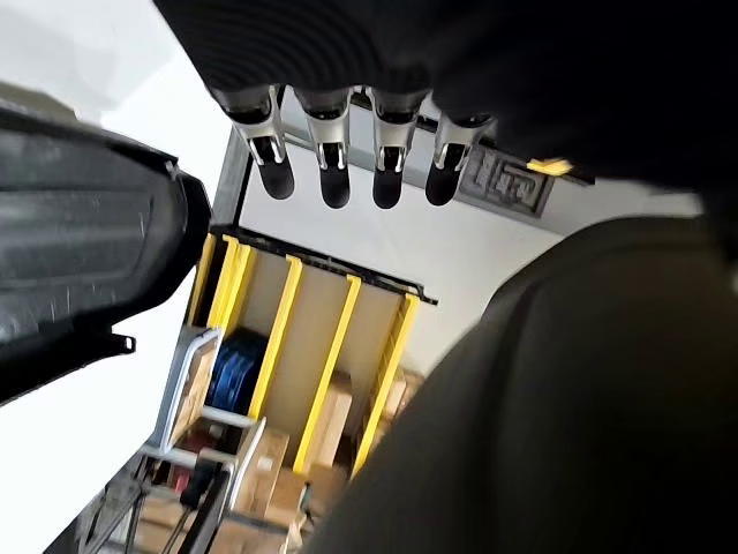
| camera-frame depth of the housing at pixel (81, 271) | 0.23 m |
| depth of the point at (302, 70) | 0.07 m |
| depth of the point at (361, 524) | 0.07 m |
